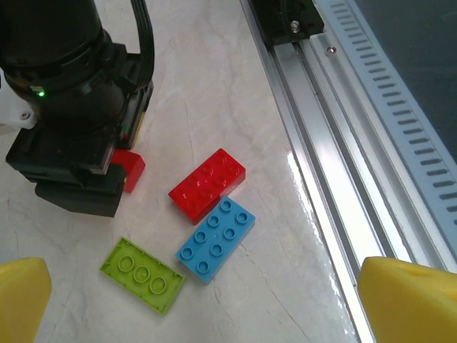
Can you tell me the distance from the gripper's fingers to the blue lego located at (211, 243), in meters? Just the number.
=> 0.151
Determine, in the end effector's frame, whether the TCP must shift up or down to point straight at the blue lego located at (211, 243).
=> down
